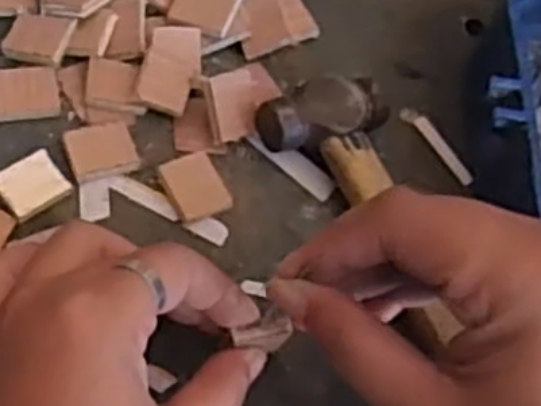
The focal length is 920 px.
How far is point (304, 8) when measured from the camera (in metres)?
0.39

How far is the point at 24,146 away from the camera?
33.6cm

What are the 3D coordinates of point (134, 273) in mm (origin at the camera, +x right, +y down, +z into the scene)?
(-38, 20, 259)

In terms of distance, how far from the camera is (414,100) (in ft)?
1.27

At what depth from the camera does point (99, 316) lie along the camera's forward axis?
0.24 m

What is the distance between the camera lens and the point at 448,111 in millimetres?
386

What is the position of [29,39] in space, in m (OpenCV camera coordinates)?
(-0.092, -0.063, 0.346)

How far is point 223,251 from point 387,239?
103 mm

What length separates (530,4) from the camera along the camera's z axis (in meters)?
0.40

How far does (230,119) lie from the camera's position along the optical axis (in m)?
0.35

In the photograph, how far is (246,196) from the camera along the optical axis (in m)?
0.35

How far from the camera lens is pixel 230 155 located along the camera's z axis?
0.35 m

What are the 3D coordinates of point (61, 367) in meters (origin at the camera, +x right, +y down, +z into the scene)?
(-0.054, 0.043, 0.236)

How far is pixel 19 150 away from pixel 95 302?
0.372 ft
